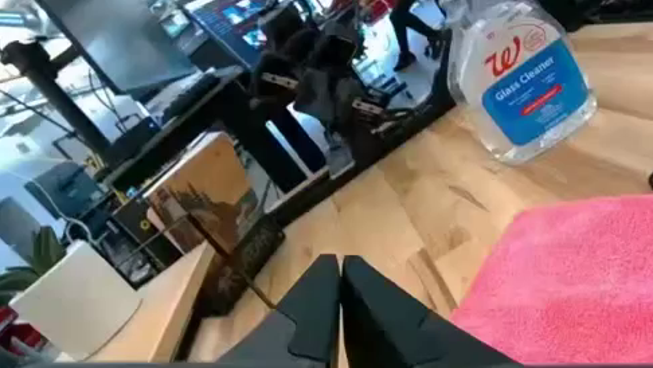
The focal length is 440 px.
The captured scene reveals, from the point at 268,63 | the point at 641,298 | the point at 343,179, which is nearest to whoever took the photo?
the point at 641,298

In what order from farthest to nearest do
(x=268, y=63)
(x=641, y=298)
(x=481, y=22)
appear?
(x=268, y=63) → (x=481, y=22) → (x=641, y=298)

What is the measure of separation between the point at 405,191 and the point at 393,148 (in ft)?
0.581

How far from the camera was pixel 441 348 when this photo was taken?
0.200 feet

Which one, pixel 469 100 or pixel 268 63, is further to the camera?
pixel 268 63

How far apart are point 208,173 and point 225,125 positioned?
0.437 m

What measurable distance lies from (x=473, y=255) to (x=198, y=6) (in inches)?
36.97

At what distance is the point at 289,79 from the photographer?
22.39 inches

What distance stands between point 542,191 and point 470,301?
0.402 feet

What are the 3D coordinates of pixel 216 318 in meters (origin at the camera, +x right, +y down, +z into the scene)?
(-0.154, 0.189, 0.593)

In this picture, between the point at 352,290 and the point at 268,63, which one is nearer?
the point at 352,290

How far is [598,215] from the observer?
306mm

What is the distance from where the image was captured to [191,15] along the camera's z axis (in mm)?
1020

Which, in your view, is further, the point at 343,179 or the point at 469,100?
the point at 343,179

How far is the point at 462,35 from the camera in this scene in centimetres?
42.7

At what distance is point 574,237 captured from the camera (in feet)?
1.006

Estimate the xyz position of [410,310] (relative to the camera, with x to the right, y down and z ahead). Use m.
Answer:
(0.014, 0.022, 0.074)

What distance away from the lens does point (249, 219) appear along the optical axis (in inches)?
27.15

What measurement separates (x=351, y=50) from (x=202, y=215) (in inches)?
12.22

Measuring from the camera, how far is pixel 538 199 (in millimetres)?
367

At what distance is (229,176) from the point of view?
65.9cm

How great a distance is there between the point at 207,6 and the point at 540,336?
1.037 m

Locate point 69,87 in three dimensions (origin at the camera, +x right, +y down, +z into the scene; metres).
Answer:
(-0.631, -0.235, 1.034)
